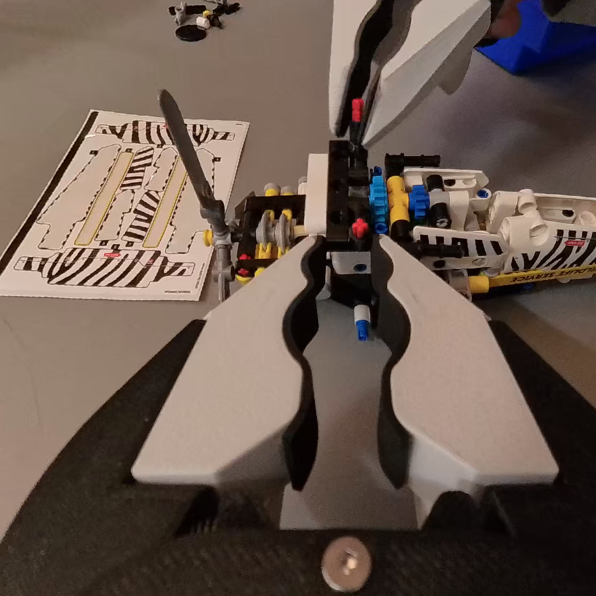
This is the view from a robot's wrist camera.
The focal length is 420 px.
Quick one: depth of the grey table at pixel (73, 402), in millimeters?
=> 189 millimeters from the camera.
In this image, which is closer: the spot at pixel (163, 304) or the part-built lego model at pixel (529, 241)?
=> the part-built lego model at pixel (529, 241)
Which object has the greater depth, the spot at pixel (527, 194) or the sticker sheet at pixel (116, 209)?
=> The sticker sheet at pixel (116, 209) is more distant.
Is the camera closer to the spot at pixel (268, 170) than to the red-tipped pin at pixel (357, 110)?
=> Nope.
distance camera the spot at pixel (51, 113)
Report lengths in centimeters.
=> Approximately 29.8 centimeters.
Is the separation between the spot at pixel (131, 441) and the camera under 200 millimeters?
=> Yep.
